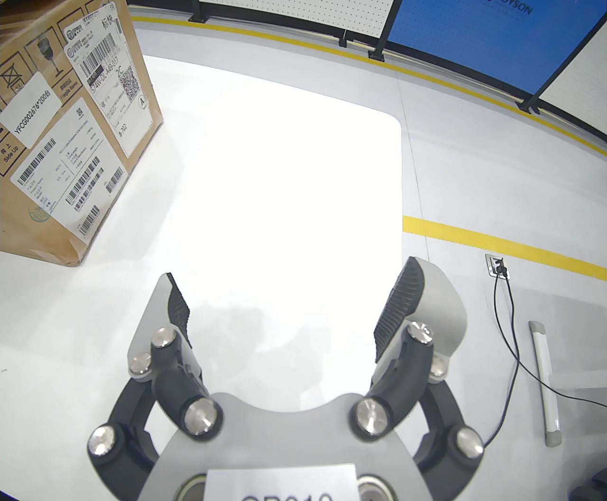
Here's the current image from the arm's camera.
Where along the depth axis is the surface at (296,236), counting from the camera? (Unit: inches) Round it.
10 in.

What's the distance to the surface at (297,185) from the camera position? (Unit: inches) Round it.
12 in.

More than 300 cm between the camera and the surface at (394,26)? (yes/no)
No.

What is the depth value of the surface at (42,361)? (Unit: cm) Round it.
18 cm.

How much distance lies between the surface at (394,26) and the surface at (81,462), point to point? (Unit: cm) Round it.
252 cm.

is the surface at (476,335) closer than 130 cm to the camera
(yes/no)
Yes.

